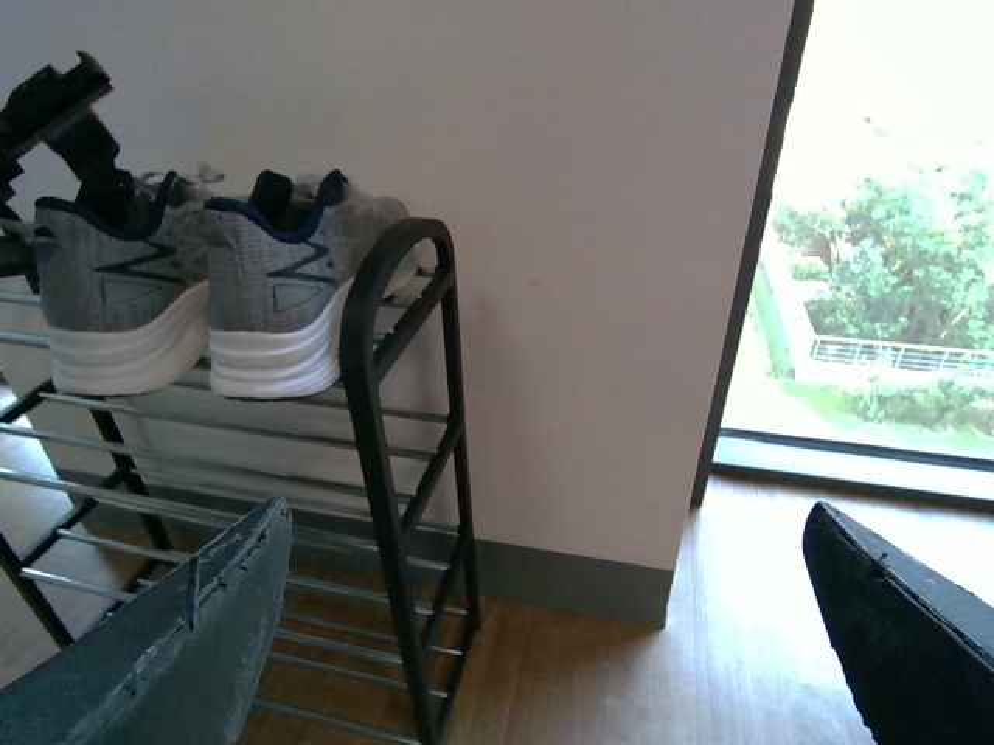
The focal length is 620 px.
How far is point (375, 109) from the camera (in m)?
0.514
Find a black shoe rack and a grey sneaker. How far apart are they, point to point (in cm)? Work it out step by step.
Black shoe rack: pixel (361, 674), depth ≈ 76.4 cm
Grey sneaker: pixel (121, 249), depth ≈ 35.8 cm
Gap in the image plane ≈ 44.6 cm
Depth gap = 76.4 − 35.8 = 40.6 cm
Total distance = √(gap in the image plane² + depth gap²) = √(44.6² + 40.6²) = 60.3 cm
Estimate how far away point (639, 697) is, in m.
0.751
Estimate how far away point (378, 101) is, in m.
0.510
